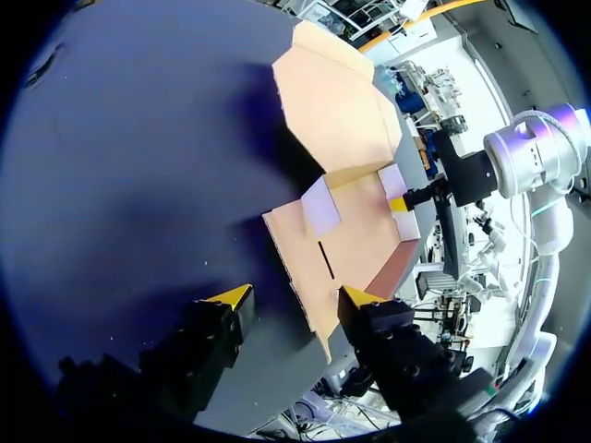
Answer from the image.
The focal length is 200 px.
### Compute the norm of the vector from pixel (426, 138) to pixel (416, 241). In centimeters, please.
About 430.2 centimeters

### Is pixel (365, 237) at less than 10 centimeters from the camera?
No

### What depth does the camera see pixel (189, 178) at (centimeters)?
About 13.0 centimeters

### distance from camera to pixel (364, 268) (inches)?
About 9.2 inches

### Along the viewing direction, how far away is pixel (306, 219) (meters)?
About 0.187 meters

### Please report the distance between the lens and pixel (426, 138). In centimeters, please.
About 328.1 centimeters

